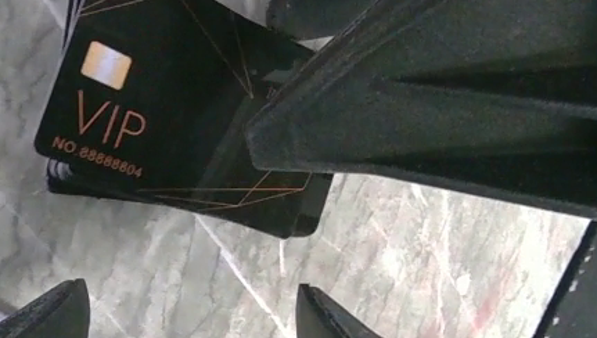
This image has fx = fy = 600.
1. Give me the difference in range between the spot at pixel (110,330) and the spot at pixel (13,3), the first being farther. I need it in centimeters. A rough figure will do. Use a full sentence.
The difference in camera distance, the spot at pixel (110,330) minus the spot at pixel (13,3), is 3 centimeters.
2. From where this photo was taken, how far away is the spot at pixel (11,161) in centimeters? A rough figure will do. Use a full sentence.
Along the camera's viewing axis, the spot at pixel (11,161) is 15 centimeters out.
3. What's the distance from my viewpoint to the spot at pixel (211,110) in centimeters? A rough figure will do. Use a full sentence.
From the viewpoint of this photo, the spot at pixel (211,110) is 16 centimeters away.
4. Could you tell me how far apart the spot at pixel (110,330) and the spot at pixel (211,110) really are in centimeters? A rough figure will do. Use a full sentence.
The 3D distance between the spot at pixel (110,330) and the spot at pixel (211,110) comes to 7 centimeters.
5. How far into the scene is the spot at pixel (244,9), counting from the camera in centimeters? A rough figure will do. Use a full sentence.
The spot at pixel (244,9) lies at roughly 18 centimeters from the camera.
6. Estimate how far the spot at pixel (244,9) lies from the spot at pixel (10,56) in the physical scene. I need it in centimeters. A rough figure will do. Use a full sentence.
The distance separating the spot at pixel (10,56) and the spot at pixel (244,9) is roughly 7 centimeters.
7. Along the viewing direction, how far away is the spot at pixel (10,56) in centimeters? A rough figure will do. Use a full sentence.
The spot at pixel (10,56) has a depth from the camera of 14 centimeters.
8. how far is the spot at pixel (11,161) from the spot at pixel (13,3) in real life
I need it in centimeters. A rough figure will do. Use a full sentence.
Measured point to point, the spot at pixel (13,3) and the spot at pixel (11,161) are 4 centimeters apart.
